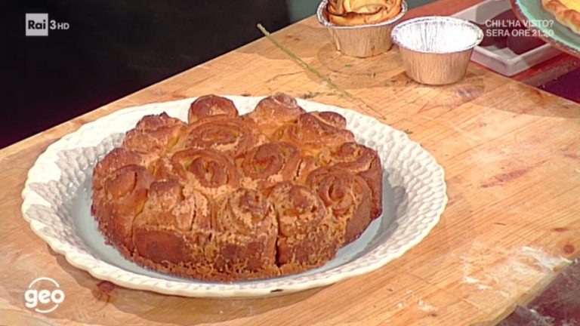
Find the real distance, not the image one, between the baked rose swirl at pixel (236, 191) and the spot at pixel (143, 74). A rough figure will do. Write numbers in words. seventy-three centimetres
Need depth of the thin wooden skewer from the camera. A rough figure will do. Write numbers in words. one hundred fifty-five centimetres
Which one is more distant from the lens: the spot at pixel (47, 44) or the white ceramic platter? the spot at pixel (47, 44)
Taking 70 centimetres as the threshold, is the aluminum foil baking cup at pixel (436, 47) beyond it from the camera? yes
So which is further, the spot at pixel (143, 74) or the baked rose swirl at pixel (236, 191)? the spot at pixel (143, 74)
